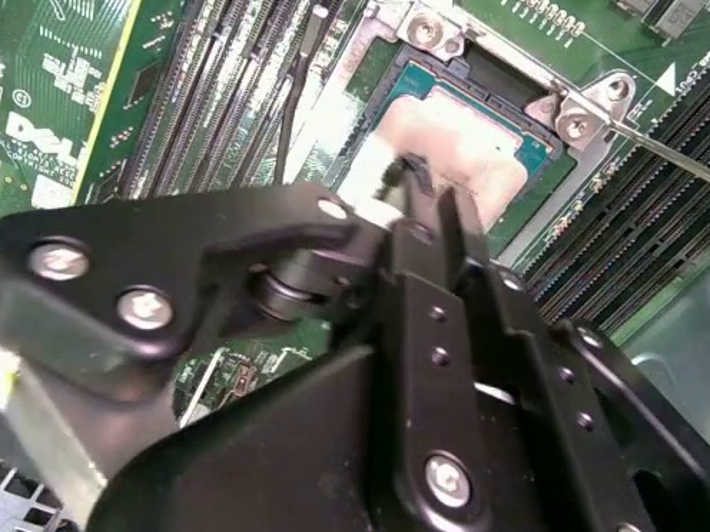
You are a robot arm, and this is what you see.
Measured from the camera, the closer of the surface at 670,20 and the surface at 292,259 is the surface at 292,259.
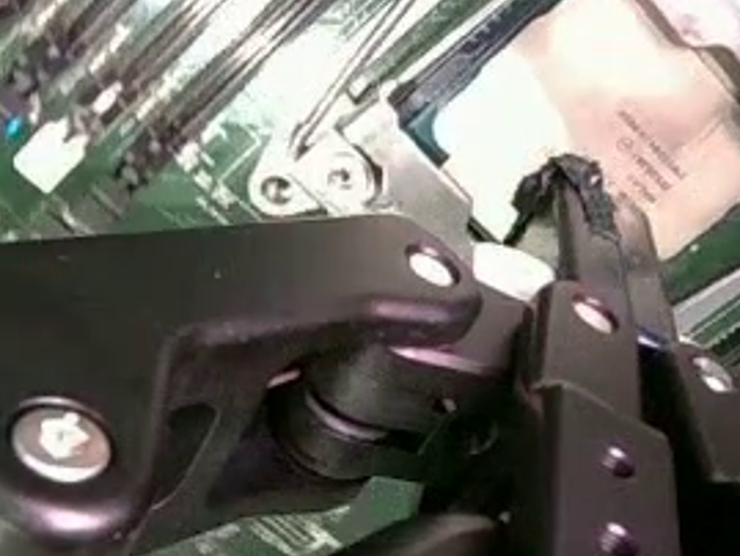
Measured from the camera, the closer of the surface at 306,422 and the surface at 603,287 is the surface at 306,422.
